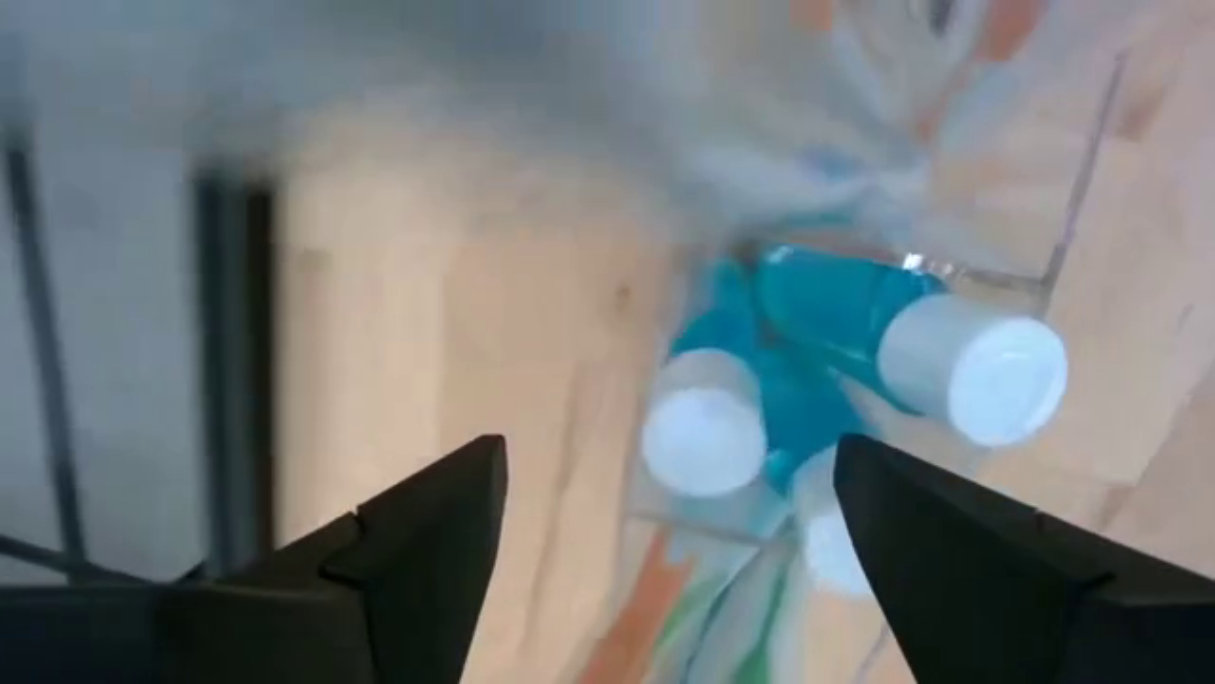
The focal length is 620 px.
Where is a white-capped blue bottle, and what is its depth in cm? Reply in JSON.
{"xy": [963, 361], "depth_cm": 9.4}
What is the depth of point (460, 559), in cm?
8.3
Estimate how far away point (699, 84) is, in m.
0.173
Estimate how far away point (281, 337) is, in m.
0.224
